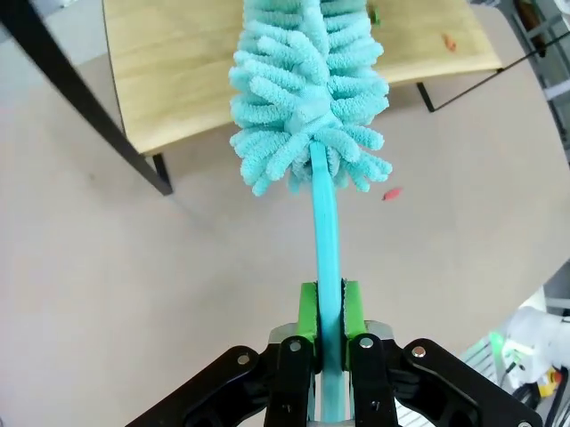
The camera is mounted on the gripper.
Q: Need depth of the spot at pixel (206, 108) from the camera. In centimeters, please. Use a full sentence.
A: Measured from the camera, the spot at pixel (206, 108) is 21.9 centimeters away.
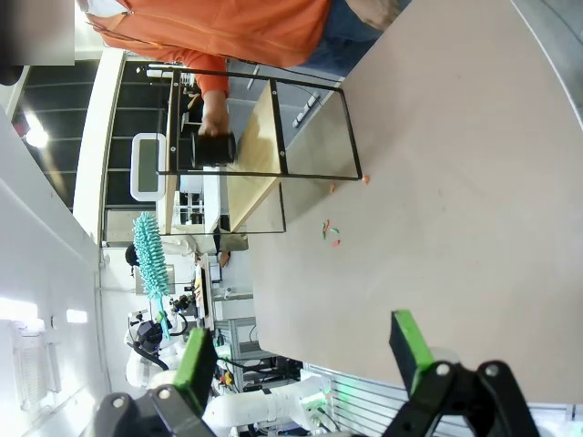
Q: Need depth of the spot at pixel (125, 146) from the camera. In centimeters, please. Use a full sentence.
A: Measured from the camera, the spot at pixel (125, 146) is 599.8 centimeters away.
